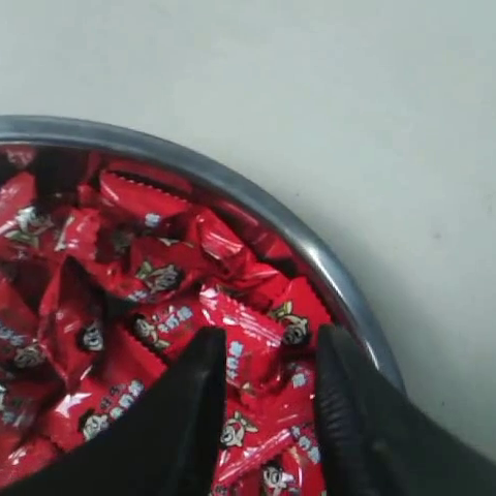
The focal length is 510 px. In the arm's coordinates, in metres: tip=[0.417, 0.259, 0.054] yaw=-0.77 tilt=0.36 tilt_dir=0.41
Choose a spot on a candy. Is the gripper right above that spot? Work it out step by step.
Candy: at (257, 346)
Going straight down, the gripper lands at: (253, 327)
Gap right in the picture ≈ 0.001 m
Gap up in the picture ≈ -0.006 m
Picture right, in the arm's axes = (cos(yaw), sin(yaw)) = (cos(-0.77), sin(-0.77)) = (0.718, -0.696)
Picture up, in the arm's axes = (-sin(yaw), cos(yaw)) = (0.696, 0.718)
Move = gap right × picture right + gap up × picture up = 0.001 × (0.718, -0.696) + (-0.006) × (0.696, 0.718) = (-0.003, -0.005) m
Goal = tip + move = (0.417, 0.259) + (-0.003, -0.005) = (0.414, 0.254) m
Distance to move = √((-0.003)² + (-0.005)²) = 0.006 m
Lined up (within 0.02 m)? 0.006 < 0.02, so yes
